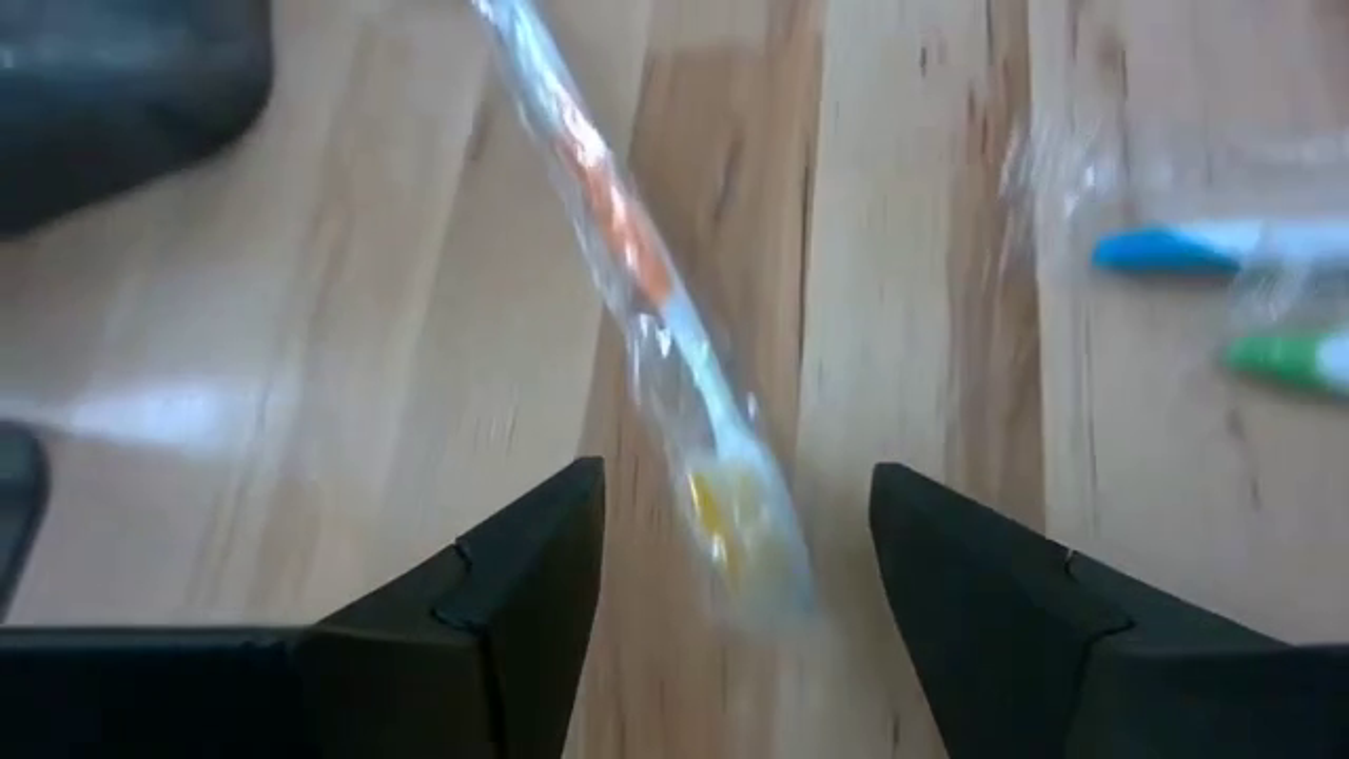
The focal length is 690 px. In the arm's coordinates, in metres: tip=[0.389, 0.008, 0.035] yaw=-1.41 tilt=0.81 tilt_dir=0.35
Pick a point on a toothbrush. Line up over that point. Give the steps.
Toothbrush: at (1219, 245)
Spot straight below the gripper: (756, 535)
Offset right in the picture ≈ 0.090 m
Offset up in the picture ≈ 0.046 m
Picture right, in the arm's axes = (cos(yaw), sin(yaw)) = (cos(-1.41), sin(-1.41)) = (0.160, -0.987)
Picture up, in the arm's axes = (-sin(yaw), cos(yaw)) = (0.987, 0.160)
Move = offset right × picture right + offset up × picture up = 0.090 × (0.160, -0.987) + 0.046 × (0.987, 0.160) = (0.060, -0.081) m
Target = tip + move = (0.389, 0.008) + (0.060, -0.081) = (0.449, -0.073) m
Distance to move = √(0.060² + (-0.081)²) = 0.101 m
Lined up before the move (within 0.02 m)? 0.101 ≥ 0.02, so no
